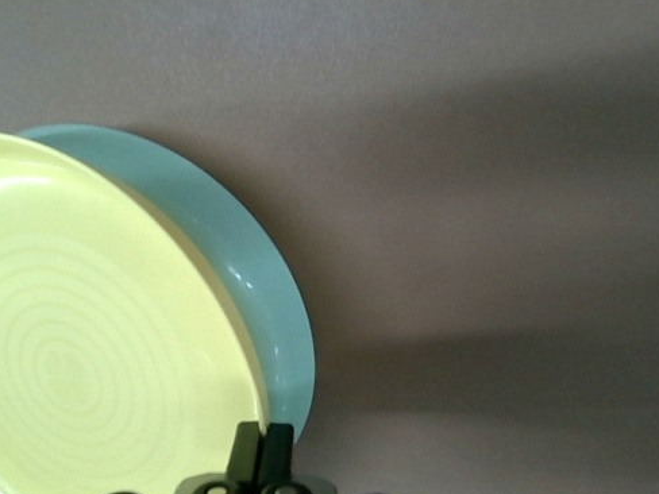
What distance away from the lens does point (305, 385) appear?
0.658ft

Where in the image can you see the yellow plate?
[45,346]

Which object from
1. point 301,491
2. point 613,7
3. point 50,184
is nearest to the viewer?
point 301,491

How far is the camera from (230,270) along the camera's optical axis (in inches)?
7.33

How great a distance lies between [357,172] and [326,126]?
18 mm

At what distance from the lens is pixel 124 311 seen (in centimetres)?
19.0

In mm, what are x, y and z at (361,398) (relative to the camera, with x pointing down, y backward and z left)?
(61, -207, -12)

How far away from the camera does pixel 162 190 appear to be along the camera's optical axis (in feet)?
0.610

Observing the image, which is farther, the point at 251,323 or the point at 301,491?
the point at 251,323

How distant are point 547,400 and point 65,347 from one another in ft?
0.611

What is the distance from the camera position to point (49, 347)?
0.206m

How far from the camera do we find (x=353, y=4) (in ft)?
0.530

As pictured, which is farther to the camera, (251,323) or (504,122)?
(251,323)

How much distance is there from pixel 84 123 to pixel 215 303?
0.308 ft

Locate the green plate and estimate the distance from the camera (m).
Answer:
(259,271), 0.190 m

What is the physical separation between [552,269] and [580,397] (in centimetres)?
5.0

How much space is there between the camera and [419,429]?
0.206 meters

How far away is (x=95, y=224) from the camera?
7.05 inches

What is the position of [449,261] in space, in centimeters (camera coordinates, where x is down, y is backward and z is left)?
(0.5, -18.1, -4.1)
